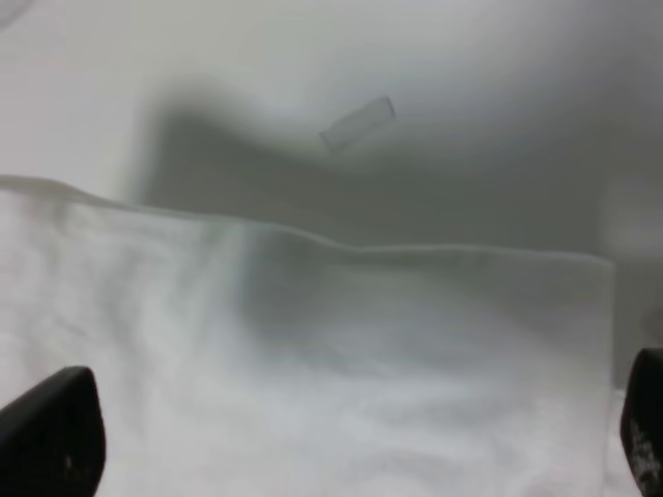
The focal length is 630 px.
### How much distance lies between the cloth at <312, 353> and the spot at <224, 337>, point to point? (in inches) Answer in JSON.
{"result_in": 1.3}

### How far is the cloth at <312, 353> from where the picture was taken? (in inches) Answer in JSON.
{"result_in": 8.8}

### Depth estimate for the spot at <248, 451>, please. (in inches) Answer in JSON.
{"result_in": 8.8}

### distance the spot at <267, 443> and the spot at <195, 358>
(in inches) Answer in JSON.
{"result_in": 1.6}

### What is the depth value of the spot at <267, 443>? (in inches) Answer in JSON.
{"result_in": 8.8}

